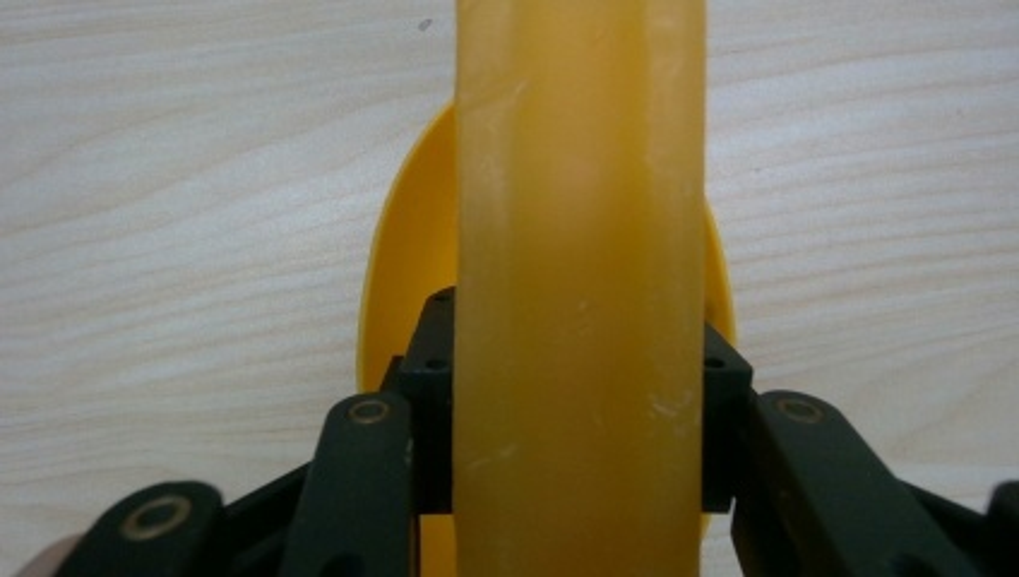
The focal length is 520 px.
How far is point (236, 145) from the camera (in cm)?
16.6
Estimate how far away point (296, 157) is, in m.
0.166
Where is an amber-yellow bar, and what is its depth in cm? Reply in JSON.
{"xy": [577, 68], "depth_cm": 6.3}
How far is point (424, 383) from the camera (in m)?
0.082
